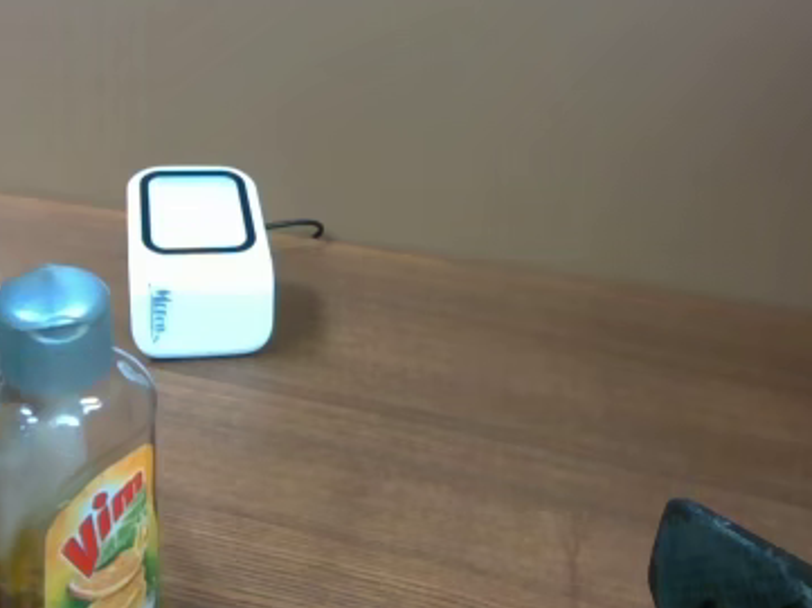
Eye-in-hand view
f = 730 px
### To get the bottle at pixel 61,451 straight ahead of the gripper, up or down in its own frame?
down

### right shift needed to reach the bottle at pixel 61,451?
no

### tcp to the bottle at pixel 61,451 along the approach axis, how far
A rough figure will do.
3 in

